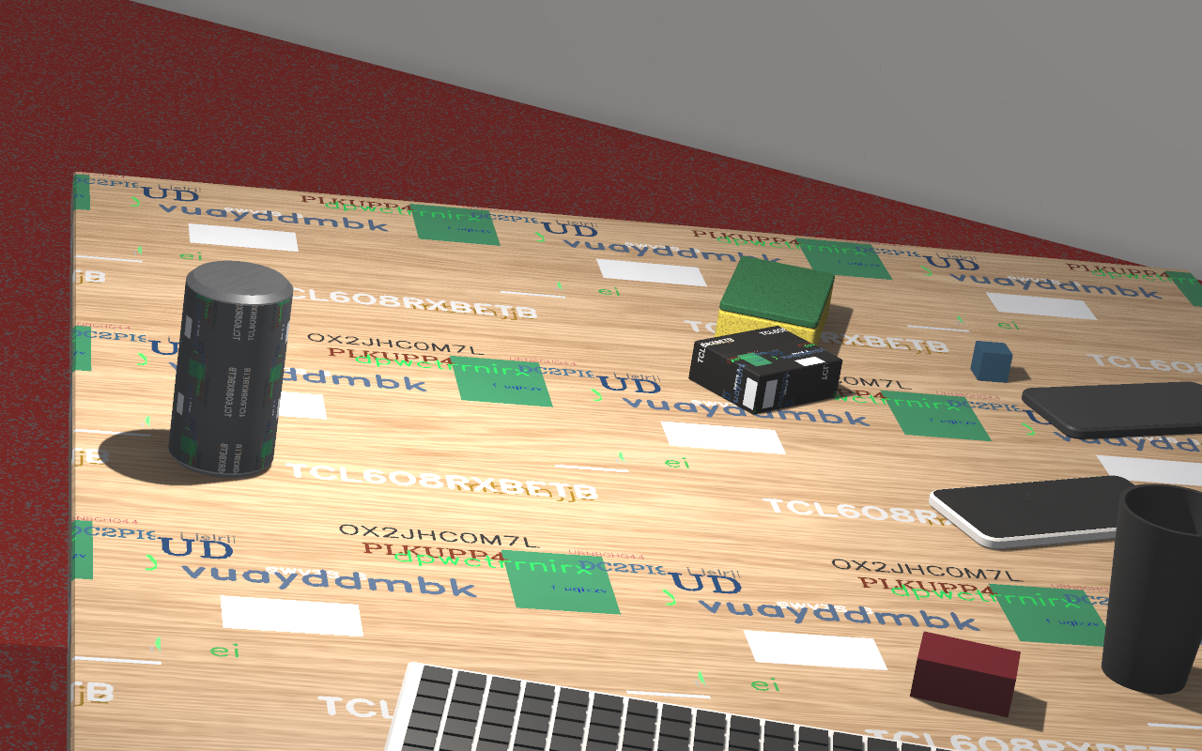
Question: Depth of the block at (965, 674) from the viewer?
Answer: 1.91 meters

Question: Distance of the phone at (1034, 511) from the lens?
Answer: 2.18 meters

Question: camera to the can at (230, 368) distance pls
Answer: 2.04 meters

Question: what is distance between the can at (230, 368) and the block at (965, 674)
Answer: 0.49 meters

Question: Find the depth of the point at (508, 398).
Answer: 2.25 meters

